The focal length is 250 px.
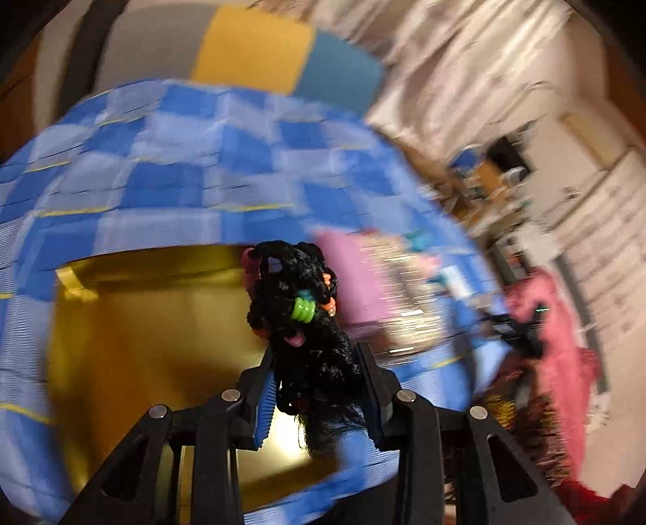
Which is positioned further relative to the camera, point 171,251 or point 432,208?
point 432,208

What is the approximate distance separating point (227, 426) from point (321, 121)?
0.834 meters

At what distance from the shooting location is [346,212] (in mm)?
517

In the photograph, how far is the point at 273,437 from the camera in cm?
22.8

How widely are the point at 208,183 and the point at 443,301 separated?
1.783 feet

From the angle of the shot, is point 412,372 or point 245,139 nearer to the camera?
point 412,372

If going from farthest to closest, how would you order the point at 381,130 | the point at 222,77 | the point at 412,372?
the point at 381,130, the point at 222,77, the point at 412,372

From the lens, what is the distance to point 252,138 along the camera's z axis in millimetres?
519

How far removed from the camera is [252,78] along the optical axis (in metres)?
0.622

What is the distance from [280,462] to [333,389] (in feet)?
0.646

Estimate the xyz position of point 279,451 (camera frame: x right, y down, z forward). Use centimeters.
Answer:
(-4.1, 18.3, 22.1)

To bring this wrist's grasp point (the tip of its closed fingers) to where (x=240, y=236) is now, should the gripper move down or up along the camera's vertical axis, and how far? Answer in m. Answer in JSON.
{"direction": "up", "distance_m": 0.102}

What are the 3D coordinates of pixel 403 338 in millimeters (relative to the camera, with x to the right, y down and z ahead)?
(93, 61, 251)

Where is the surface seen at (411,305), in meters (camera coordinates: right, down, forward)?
(0.113, 0.028, 0.285)

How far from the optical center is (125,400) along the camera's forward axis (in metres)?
0.177

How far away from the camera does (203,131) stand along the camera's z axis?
1.428 ft

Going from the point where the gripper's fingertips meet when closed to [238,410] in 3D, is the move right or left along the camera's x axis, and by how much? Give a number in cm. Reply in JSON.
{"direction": "left", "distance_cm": 2.6}

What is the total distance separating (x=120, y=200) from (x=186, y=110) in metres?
0.303

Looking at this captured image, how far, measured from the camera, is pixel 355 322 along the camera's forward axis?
0.654 feet

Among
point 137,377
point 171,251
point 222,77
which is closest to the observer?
point 137,377

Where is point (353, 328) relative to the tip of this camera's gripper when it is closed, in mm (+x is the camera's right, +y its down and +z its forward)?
(30, 3, 70)

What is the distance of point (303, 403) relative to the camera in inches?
3.85

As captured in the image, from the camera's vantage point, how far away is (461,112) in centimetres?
108.6

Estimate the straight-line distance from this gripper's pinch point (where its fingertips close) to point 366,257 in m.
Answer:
0.143

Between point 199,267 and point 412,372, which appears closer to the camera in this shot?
point 199,267

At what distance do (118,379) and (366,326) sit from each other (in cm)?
25.9

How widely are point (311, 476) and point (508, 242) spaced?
10.124 feet
